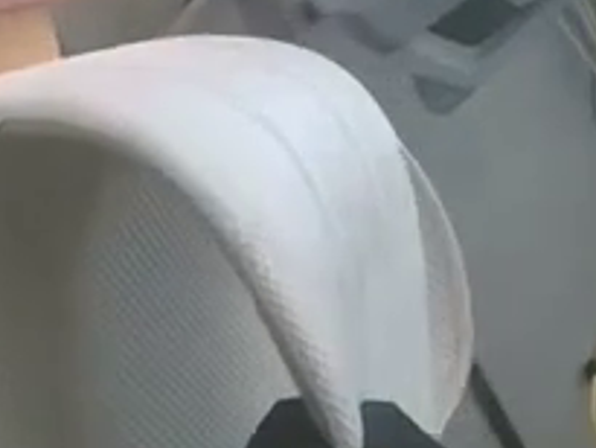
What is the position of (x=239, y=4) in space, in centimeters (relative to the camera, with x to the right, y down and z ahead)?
(-10.4, -37.9, 167.1)

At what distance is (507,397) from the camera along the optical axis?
212.2 cm

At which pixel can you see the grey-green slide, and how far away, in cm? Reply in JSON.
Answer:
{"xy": [300, 336], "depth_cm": 8.7}

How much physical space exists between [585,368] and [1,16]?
2365mm

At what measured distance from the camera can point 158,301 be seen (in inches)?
5.03

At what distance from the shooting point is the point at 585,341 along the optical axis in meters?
2.44

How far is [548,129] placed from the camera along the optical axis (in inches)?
100.92

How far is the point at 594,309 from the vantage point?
2.52m

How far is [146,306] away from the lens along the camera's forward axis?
0.421 ft

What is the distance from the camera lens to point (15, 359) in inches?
5.21

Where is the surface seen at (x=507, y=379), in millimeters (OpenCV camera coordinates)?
(472, 355, 2139)

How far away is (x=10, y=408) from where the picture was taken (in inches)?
5.23
